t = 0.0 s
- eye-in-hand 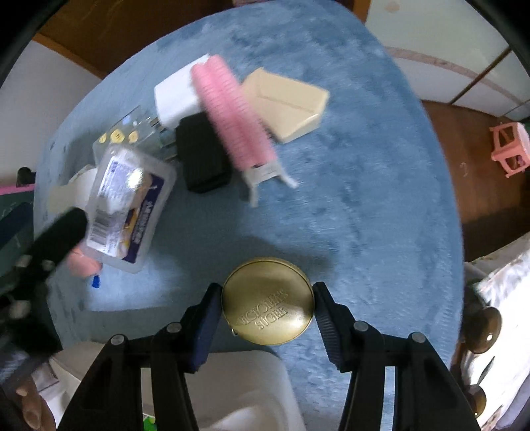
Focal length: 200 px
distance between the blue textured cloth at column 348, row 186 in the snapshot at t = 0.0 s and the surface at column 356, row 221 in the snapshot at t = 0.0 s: 2.5 cm
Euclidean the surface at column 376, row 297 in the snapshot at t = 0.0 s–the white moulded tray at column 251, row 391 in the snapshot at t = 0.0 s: 10.4 cm
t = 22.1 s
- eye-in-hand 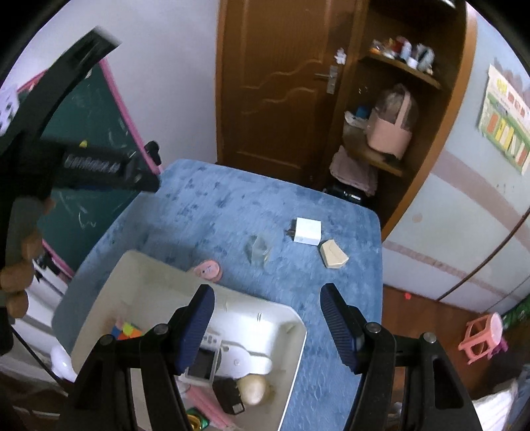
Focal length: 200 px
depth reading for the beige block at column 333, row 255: 39.9 cm
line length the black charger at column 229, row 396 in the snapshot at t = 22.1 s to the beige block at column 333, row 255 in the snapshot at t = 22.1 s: 31.8 cm
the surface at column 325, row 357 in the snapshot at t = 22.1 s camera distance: 28.7 cm
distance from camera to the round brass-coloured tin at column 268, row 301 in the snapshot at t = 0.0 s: 10.3 cm
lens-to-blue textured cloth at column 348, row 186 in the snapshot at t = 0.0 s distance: 13.0 cm
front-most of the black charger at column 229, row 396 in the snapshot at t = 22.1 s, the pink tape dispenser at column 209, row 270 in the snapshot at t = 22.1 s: The black charger
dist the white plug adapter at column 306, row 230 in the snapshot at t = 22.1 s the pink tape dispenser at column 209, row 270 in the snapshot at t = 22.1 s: 21.2 cm
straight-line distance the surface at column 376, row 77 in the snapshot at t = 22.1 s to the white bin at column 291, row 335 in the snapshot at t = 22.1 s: 129.7 cm
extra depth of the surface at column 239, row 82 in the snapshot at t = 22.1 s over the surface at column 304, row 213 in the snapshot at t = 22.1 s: 61.7 cm
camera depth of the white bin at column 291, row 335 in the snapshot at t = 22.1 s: 29.6 cm
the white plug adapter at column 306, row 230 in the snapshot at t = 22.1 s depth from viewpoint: 42.3 cm
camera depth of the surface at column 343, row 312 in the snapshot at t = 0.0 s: 8.4 cm
